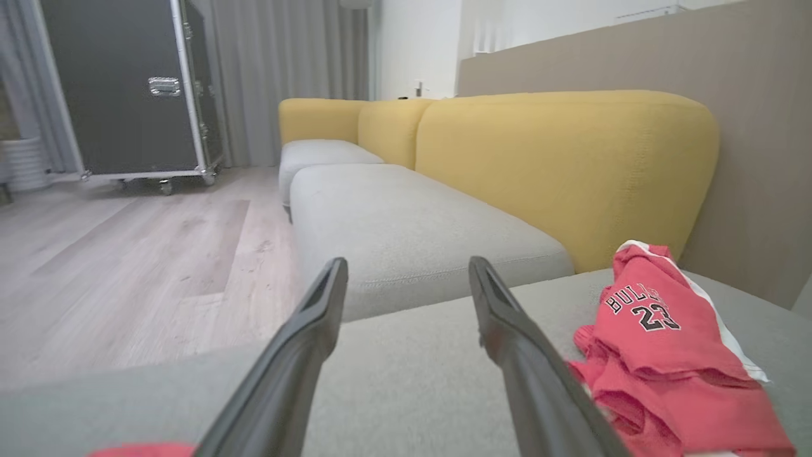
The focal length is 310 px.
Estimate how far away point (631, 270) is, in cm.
33.6
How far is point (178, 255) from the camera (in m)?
1.259
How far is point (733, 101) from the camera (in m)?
0.666
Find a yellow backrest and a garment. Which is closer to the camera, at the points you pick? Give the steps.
Yellow backrest: at (590, 162), depth: about 68.7 cm
Garment: at (669, 373), depth: about 23.4 cm
Compare the depths: 23.4 < 68.7
Closer: garment
